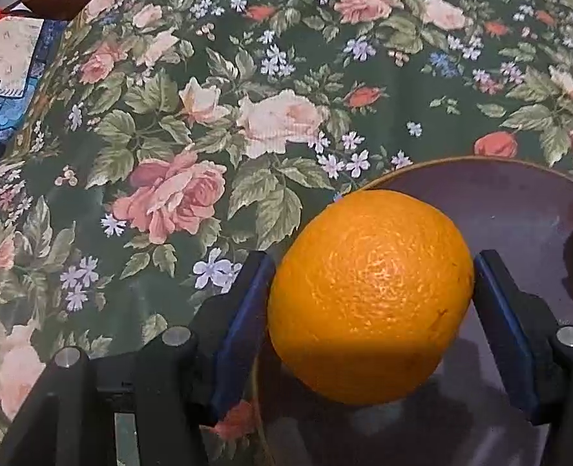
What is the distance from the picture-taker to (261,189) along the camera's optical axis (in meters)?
0.198

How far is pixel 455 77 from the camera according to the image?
0.238 m

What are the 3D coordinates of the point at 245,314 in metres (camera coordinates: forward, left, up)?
(0.095, 0.010, -0.020)

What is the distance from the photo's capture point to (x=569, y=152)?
18.7cm

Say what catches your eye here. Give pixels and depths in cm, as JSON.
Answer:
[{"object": "dark purple plate", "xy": [530, 206], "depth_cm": 16.4}, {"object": "green floral cloth", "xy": [311, 51], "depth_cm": 26.1}]

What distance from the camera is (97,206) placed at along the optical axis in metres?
0.197

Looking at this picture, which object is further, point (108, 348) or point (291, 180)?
point (291, 180)

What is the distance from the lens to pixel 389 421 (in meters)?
0.141

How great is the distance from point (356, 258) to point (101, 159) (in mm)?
168

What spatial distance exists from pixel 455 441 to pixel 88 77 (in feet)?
1.235

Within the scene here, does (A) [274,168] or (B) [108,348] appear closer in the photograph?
(B) [108,348]

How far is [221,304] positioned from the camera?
9.6 cm

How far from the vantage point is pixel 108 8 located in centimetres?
37.9

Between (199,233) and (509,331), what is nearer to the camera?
(509,331)

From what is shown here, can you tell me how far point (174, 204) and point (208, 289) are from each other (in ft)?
0.180

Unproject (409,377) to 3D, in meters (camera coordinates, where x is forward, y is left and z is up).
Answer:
(0.095, -0.029, -0.038)

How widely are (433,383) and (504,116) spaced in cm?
17.1

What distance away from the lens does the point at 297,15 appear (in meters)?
0.271
